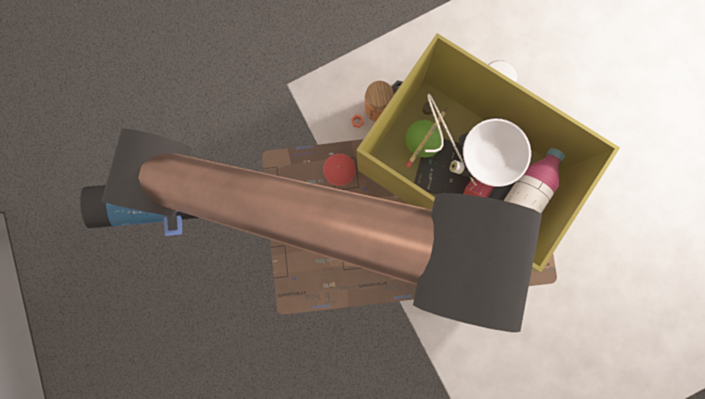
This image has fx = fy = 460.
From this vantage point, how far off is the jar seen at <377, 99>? 0.929 meters
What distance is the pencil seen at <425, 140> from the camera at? 0.927 meters
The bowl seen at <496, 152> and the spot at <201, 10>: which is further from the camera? the spot at <201, 10>
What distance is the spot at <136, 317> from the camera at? 1.655 meters
